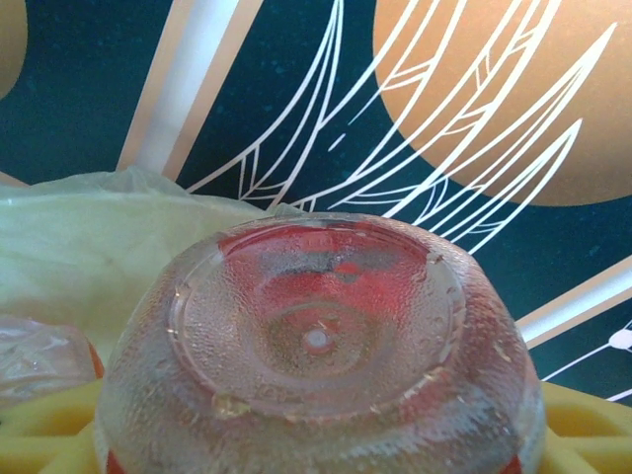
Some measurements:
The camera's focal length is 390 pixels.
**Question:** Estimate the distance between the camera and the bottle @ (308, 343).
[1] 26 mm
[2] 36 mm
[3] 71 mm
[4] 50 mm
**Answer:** 3

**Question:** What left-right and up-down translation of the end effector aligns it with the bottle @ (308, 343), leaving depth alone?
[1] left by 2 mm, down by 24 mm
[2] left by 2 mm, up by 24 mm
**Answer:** 2

